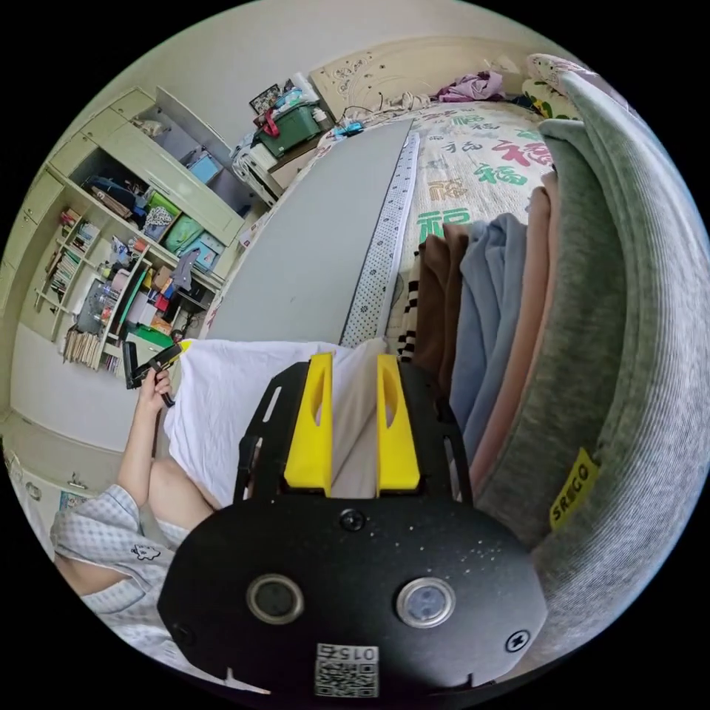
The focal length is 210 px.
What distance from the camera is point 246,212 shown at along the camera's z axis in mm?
1923

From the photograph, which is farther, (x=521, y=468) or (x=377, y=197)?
(x=377, y=197)

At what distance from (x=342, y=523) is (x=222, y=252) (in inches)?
98.98

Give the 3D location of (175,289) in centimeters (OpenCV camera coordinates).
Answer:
(-135.8, -55.4, 121.2)

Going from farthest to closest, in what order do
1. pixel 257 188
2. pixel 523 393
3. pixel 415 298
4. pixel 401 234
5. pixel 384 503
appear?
pixel 257 188 > pixel 401 234 > pixel 415 298 > pixel 523 393 > pixel 384 503

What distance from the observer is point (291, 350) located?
288 mm

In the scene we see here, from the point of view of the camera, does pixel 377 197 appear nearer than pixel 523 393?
No

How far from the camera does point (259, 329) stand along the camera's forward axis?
0.344m

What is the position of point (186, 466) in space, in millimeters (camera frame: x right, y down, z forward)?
(-378, 238, 352)

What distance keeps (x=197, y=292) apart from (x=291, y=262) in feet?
5.999

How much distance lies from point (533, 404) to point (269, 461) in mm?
103

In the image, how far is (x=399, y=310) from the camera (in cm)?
23.3

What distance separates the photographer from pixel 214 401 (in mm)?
342

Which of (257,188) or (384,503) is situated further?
(257,188)

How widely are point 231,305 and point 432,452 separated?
520mm

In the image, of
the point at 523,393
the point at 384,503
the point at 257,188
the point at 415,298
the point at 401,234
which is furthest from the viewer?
the point at 257,188

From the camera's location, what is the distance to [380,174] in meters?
0.374

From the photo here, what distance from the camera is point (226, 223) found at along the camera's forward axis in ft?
5.540

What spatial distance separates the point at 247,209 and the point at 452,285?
2.865 meters

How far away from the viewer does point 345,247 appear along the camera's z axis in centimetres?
31.5

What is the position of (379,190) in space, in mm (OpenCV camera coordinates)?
(57, -354, 346)

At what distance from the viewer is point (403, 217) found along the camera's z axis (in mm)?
288

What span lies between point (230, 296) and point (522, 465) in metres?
0.595
